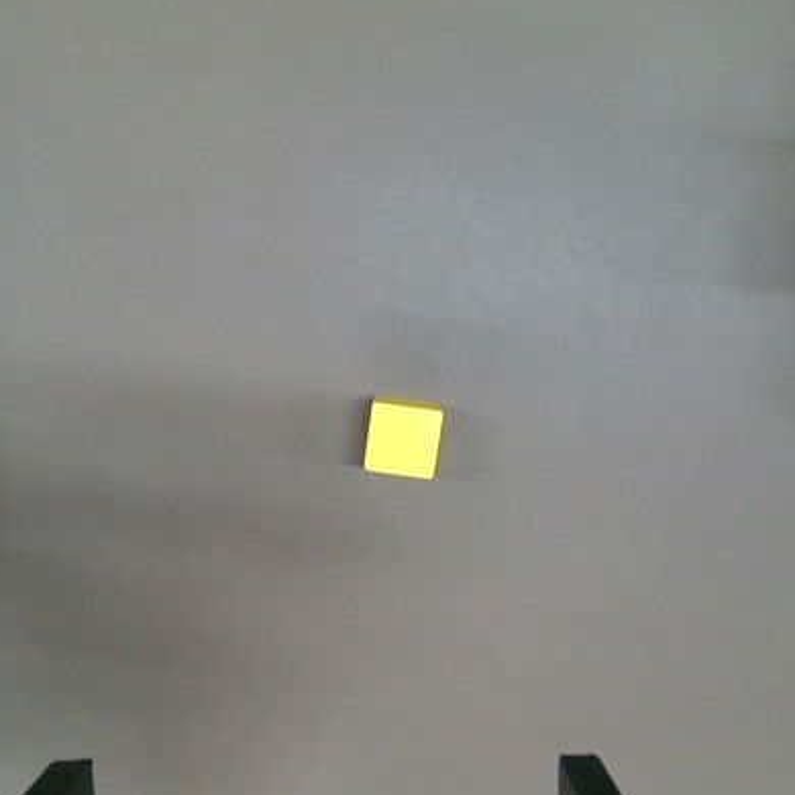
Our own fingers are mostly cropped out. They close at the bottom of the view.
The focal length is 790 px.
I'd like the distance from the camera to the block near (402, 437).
55 centimetres
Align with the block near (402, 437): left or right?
right
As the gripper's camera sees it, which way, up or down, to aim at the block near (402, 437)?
up
